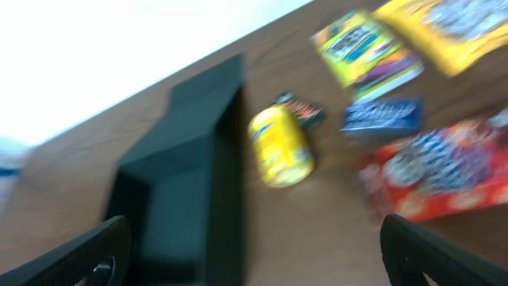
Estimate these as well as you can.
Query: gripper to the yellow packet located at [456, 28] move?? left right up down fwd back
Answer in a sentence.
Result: In the tool frame, the yellow packet located at [456, 28] is offset from the fingertips by 9.5in to the right, 2.7in up and 10.3in forward.
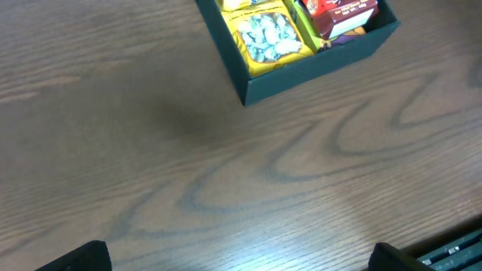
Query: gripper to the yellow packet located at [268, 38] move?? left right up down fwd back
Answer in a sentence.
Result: In the tool frame, the yellow packet located at [268, 38] is offset from the fingertips by 1.6in to the right, 1.9in up and 13.0in forward.
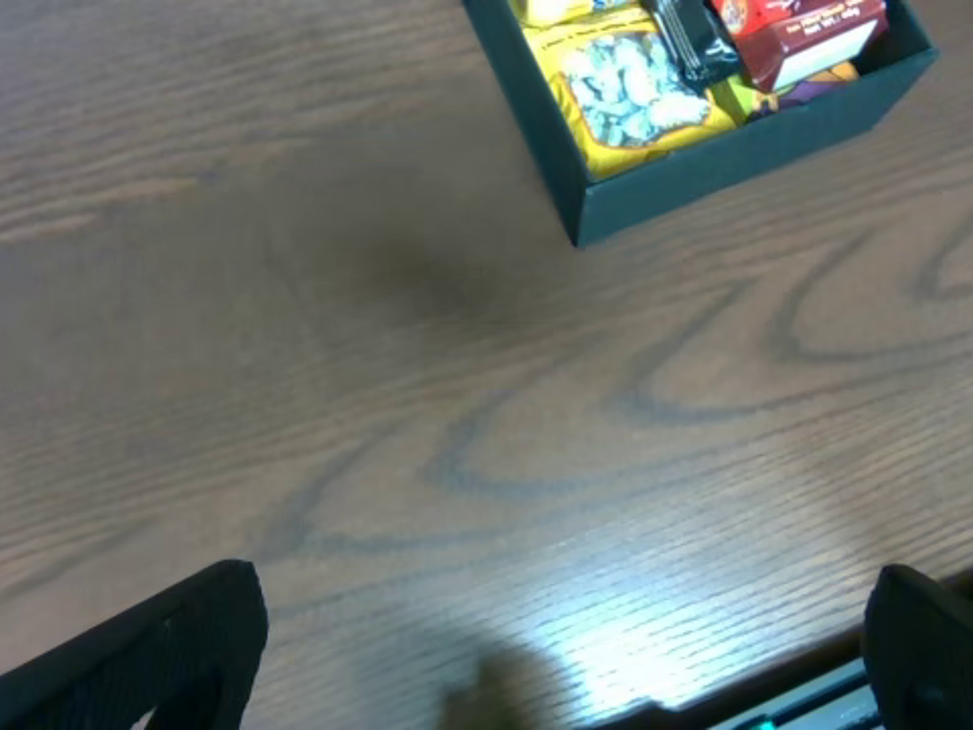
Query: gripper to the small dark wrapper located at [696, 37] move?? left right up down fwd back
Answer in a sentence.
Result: In the tool frame, the small dark wrapper located at [696, 37] is offset from the fingertips by 3.0in to the right, 3.0in up and 13.1in forward.
